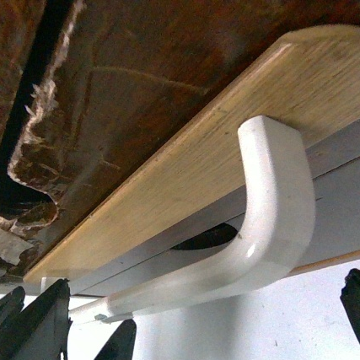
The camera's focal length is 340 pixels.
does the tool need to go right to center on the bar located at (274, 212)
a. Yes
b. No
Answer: a
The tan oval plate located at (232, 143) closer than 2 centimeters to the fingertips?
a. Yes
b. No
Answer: b
